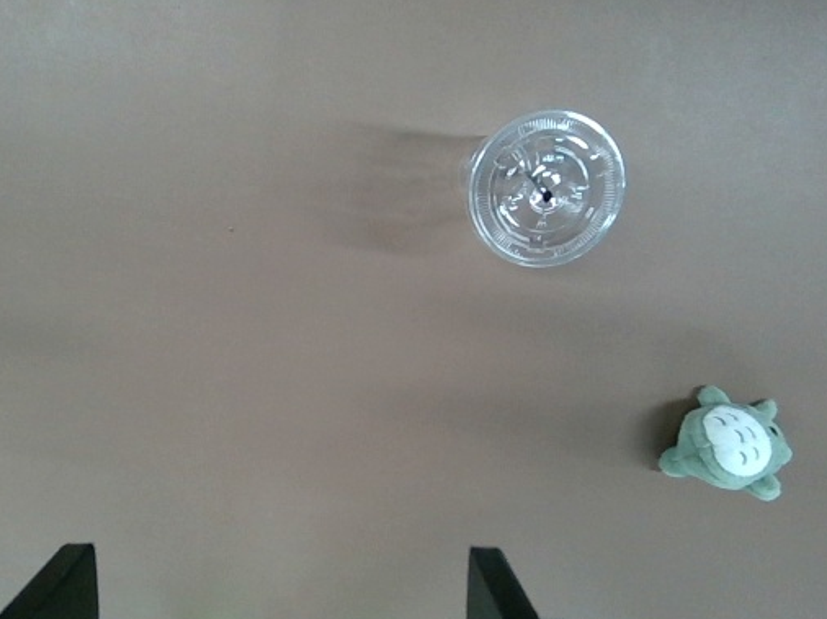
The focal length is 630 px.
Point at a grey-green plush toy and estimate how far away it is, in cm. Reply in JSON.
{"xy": [731, 445], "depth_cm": 54.7}
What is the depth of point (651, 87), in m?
0.513
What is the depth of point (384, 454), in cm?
61.9
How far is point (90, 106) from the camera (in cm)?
51.8
